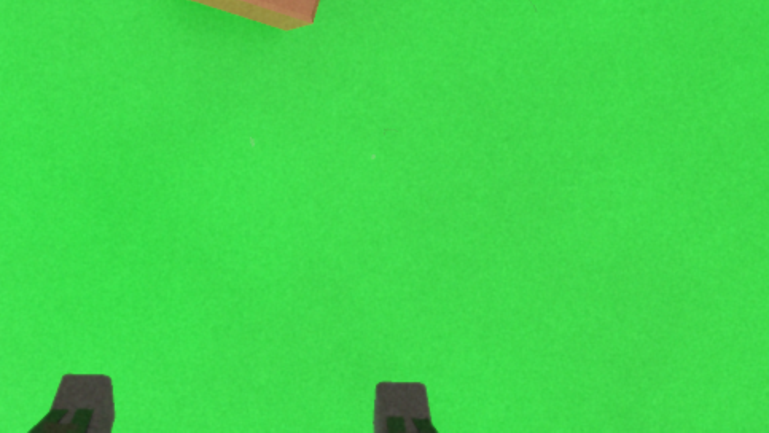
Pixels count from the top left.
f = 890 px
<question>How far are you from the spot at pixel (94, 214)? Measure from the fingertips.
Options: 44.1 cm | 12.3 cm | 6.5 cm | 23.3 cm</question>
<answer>12.3 cm</answer>
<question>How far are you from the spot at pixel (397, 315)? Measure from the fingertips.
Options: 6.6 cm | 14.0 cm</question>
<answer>14.0 cm</answer>
